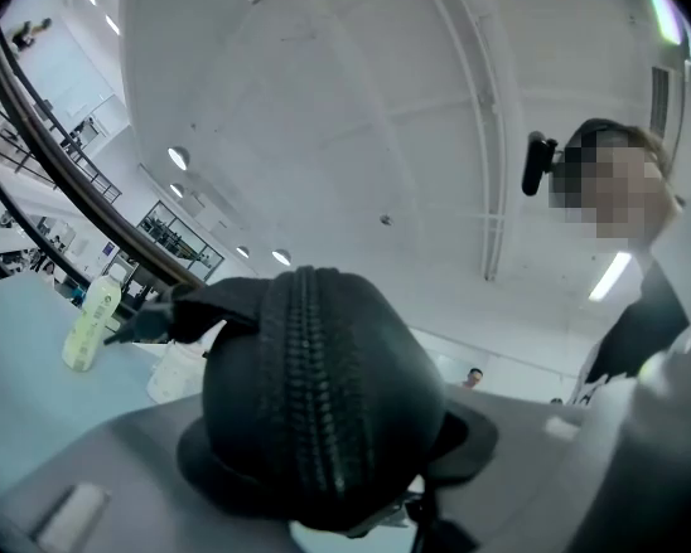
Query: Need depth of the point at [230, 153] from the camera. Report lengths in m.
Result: 3.575
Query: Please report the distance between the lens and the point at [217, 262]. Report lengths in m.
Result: 6.704
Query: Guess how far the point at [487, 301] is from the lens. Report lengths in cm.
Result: 297.5
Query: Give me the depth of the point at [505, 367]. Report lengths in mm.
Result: 2322
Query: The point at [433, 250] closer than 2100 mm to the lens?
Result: Nope.
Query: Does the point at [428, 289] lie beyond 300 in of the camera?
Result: Nope.
